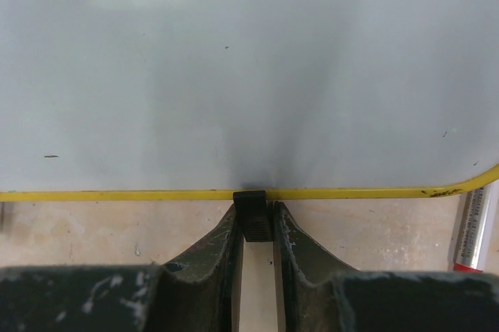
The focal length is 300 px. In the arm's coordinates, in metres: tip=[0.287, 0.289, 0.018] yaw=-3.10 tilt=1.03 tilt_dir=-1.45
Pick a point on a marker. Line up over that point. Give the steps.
Marker: at (475, 228)
Going straight down, the gripper lands at: (260, 209)
Offset right in the picture ≈ 0.099 m
Offset up in the picture ≈ -0.009 m
Picture right, in the arm's axes = (cos(yaw), sin(yaw)) = (cos(-3.10), sin(-3.10)) = (-0.999, -0.042)
Picture up, in the arm's axes = (-sin(yaw), cos(yaw)) = (0.042, -0.999)
Move = offset right · picture right + offset up · picture up = 0.099 · (-0.999, -0.042) + (-0.009) · (0.042, -0.999) = (-0.099, 0.005) m
New position = tip + move = (0.287, 0.289) + (-0.099, 0.005) = (0.188, 0.294) m
Length of the move = √((-0.099)² + 0.005²) = 0.099 m
Lined up before moving (within 0.02 m)? 0.099 ≥ 0.02, so no
